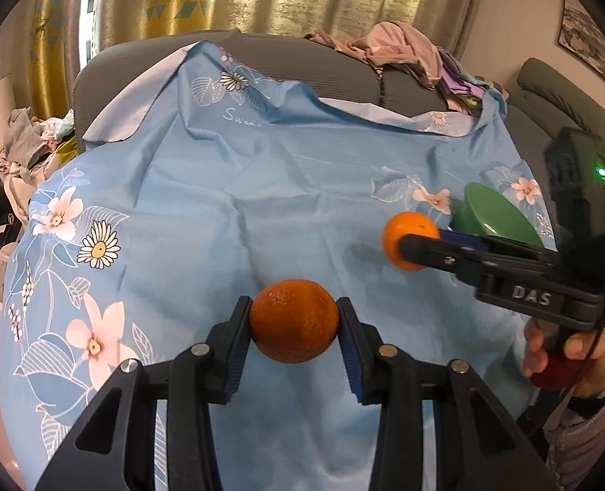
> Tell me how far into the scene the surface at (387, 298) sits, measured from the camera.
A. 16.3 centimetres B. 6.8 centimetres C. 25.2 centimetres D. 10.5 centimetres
C
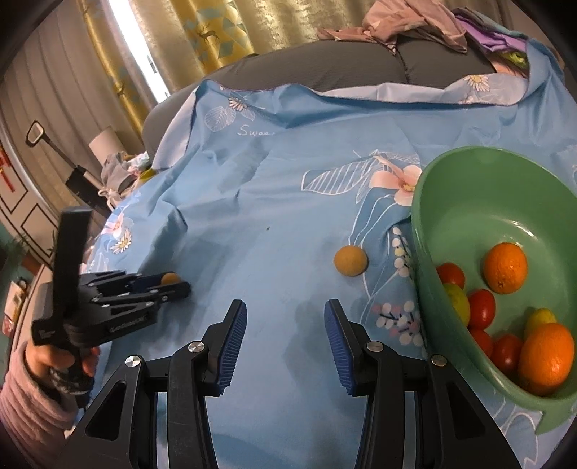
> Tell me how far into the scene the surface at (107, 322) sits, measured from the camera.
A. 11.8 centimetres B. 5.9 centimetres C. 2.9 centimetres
A
